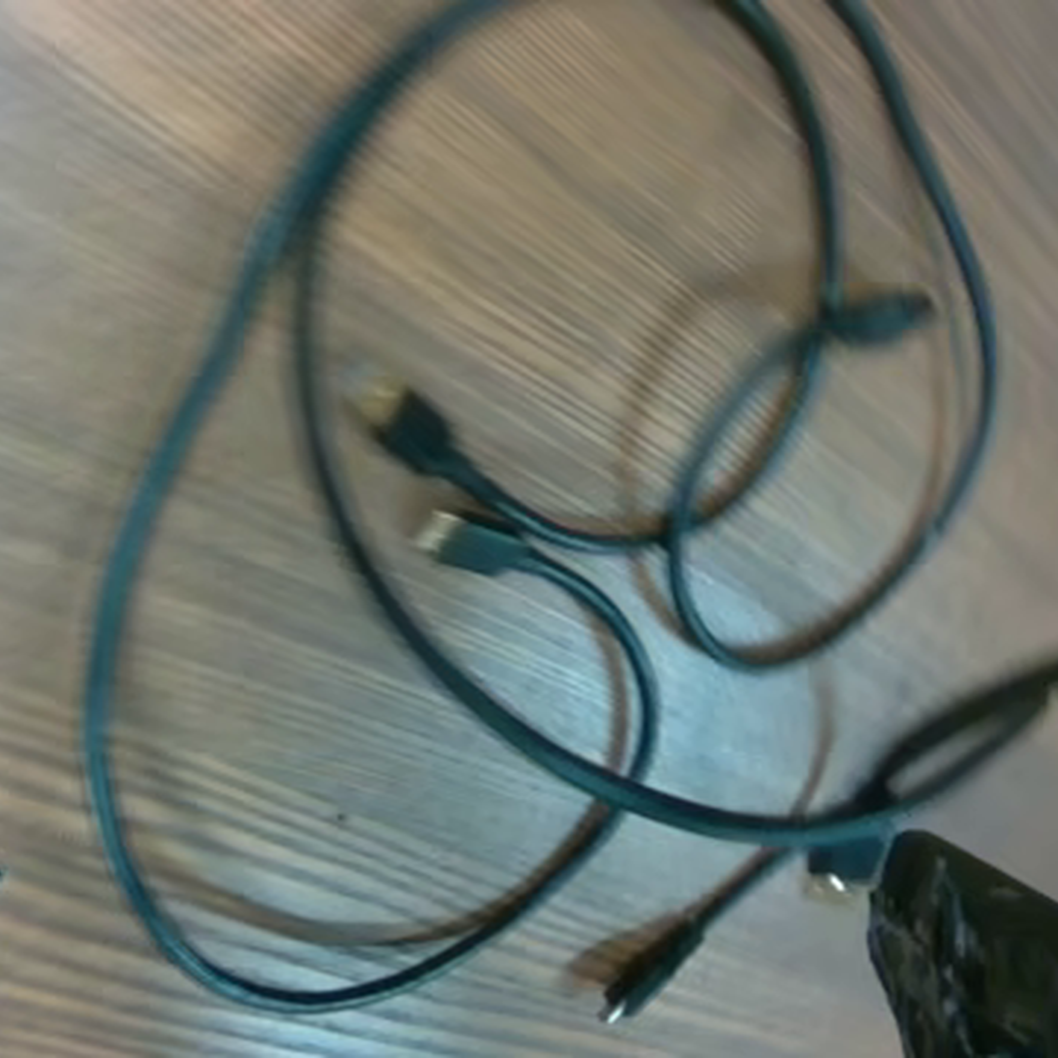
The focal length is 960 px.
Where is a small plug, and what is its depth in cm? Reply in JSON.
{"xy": [468, 542], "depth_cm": 24.3}
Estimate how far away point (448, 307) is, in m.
0.235
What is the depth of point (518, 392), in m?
0.249
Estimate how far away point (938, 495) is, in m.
0.329
